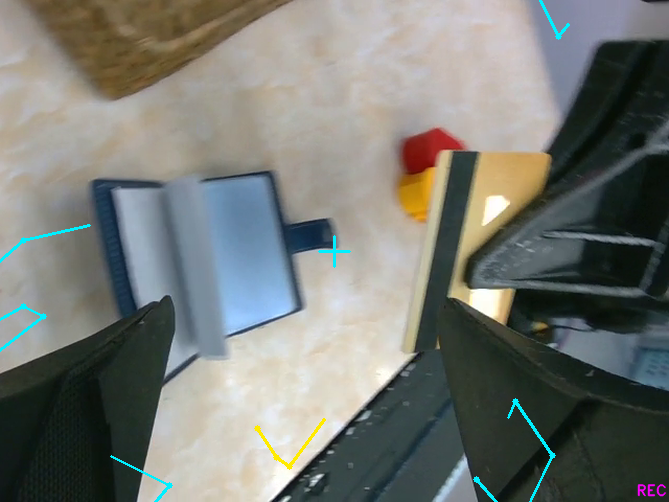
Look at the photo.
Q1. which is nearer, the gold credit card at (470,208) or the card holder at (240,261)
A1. Pretty sure it's the gold credit card.

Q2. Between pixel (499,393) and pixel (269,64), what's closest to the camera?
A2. Pixel (499,393) is nearer the lens.

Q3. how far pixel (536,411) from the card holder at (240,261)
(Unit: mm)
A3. It's about 227 mm.

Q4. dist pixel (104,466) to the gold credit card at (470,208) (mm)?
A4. Somewhere around 144 mm.

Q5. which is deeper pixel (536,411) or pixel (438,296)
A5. I think pixel (438,296).

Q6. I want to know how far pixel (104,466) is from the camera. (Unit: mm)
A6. Its depth is about 94 mm.

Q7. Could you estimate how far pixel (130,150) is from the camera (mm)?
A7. Its depth is about 259 mm.

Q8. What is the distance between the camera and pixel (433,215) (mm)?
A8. I'd say 171 mm.

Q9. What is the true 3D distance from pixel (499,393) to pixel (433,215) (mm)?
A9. Estimated: 81 mm.

